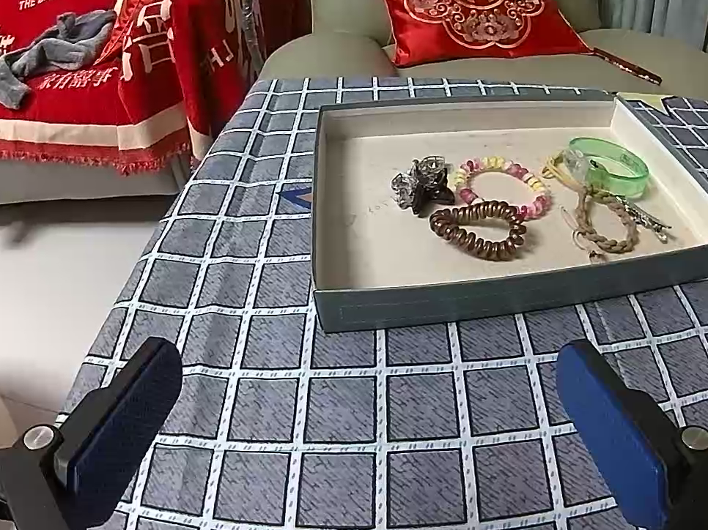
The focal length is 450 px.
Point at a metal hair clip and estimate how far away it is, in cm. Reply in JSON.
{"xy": [418, 188], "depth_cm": 31.0}
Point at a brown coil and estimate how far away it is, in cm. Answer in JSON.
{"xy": [446, 224], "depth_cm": 27.8}
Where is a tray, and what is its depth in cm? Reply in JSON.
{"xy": [382, 271], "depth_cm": 27.1}
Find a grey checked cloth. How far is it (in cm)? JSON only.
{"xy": [393, 495], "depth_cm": 16.9}
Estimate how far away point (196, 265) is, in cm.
28.8
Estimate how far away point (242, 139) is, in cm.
40.5
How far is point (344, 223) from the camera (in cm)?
30.6
